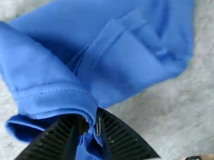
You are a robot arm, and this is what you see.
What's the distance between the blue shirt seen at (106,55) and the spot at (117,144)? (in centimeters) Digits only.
12.7
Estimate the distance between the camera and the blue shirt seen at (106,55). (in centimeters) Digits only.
20.3
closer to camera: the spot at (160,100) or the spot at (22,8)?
spot at (22,8)
